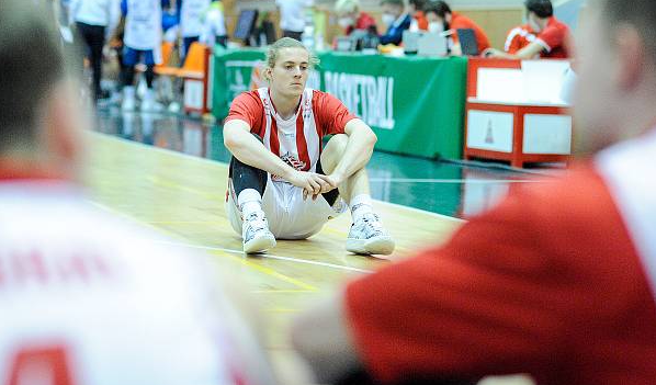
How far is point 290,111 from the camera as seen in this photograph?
19.6ft

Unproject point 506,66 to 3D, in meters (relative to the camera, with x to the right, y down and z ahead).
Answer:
(1.51, -1.07, 10.43)

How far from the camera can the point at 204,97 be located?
51.7ft

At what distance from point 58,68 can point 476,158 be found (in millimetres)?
9903

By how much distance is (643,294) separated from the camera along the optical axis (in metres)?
1.23

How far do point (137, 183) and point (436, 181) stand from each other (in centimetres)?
224

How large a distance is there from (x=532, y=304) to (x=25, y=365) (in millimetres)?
505

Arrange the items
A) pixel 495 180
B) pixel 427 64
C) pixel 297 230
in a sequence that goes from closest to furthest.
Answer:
pixel 297 230 < pixel 495 180 < pixel 427 64

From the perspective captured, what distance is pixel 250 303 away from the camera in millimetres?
1325

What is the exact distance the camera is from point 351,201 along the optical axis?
5.88m

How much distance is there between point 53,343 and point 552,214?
0.50 meters

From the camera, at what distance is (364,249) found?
5646 mm

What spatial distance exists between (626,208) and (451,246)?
182 millimetres

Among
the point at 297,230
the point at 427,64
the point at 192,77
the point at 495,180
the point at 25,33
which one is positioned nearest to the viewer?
the point at 25,33

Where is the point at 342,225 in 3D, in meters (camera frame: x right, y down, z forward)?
(0.08, 0.18, 6.87)

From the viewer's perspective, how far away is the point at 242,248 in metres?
5.79

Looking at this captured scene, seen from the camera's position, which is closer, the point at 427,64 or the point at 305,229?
the point at 305,229

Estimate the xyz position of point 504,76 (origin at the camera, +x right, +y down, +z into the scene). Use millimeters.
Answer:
(1489, -984, 10440)

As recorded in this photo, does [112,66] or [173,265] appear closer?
[173,265]

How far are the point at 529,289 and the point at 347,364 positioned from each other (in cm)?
23

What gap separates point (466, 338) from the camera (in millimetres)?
1267

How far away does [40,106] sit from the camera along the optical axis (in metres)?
1.14

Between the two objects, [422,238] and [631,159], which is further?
[422,238]
